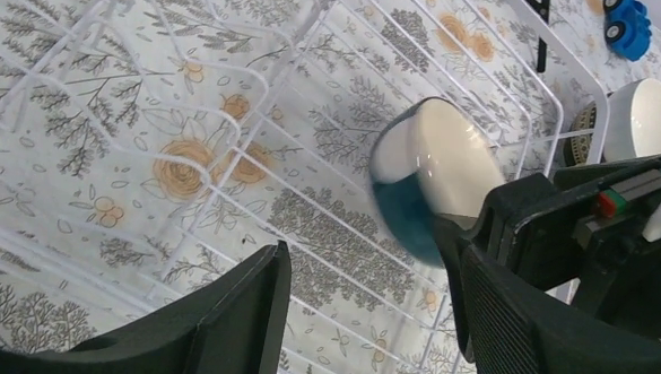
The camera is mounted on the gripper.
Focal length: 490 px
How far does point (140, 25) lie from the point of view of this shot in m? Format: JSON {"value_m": 0.320}
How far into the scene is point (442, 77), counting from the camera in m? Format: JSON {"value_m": 0.444}
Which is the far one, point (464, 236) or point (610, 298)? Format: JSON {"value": "point (464, 236)"}
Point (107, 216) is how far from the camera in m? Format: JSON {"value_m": 0.292}
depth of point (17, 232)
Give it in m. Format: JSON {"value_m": 0.270}
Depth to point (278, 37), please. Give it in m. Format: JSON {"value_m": 0.367}
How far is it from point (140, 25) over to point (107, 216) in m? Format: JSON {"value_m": 0.123}
